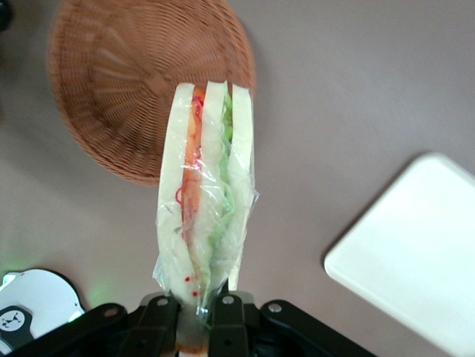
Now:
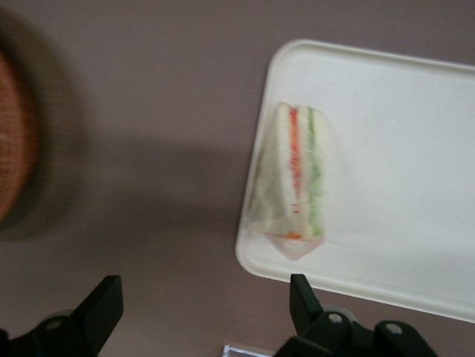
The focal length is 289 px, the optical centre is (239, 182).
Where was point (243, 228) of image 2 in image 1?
[337, 243]
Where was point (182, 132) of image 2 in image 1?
[333, 170]
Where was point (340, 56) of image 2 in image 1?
[460, 172]
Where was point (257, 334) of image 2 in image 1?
[307, 306]
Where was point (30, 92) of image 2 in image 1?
hidden
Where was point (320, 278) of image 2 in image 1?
[367, 289]
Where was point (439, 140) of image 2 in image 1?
out of view
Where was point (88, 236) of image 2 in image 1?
hidden
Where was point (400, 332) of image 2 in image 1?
on the gripper
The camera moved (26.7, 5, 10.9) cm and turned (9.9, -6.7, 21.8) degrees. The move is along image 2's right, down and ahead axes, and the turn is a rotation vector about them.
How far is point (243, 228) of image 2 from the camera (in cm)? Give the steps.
Match in image 1: (337, 243)
Lens distortion: small
Without the rotation = (337, 243) rotated by (-9.9, 6.7, -21.8) degrees = (408, 249)
Shift in x = 408 - 243 = 165 px
Pixels from centre = 408 - 239 = 169 px
Depth = (focal length * move right - pixels from centre * move ahead) / shift = (289 * 26.7 - 169 * 10.9) / 165 = (7716.3 - 1842.1) / 165 = 5874.2 / 165 = 35.6 cm
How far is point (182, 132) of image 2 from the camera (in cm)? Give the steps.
Match in image 1: (333, 170)
Lens distortion: small
Without the rotation = (333, 170) rotated by (-9.9, 6.7, -21.8) degrees = (369, 177)
Shift in x = 369 - 182 = 187 px
Pixels from centre = 369 - 239 = 130 px
Depth = (focal length * move right - pixels from centre * move ahead) / shift = (289 * 26.7 - 130 * 10.9) / 187 = (7716.3 - 1417) / 187 = 6299.3 / 187 = 33.7 cm
